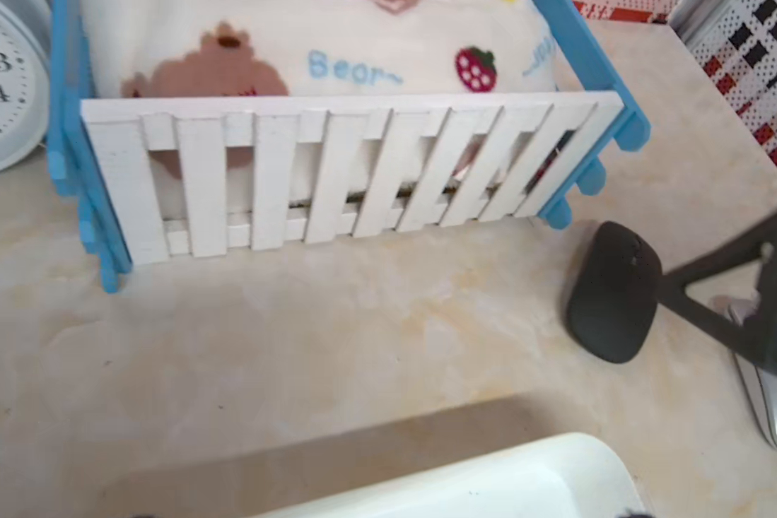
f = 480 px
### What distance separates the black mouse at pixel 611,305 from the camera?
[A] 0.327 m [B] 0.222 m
A

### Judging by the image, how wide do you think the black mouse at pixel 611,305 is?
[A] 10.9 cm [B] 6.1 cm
B

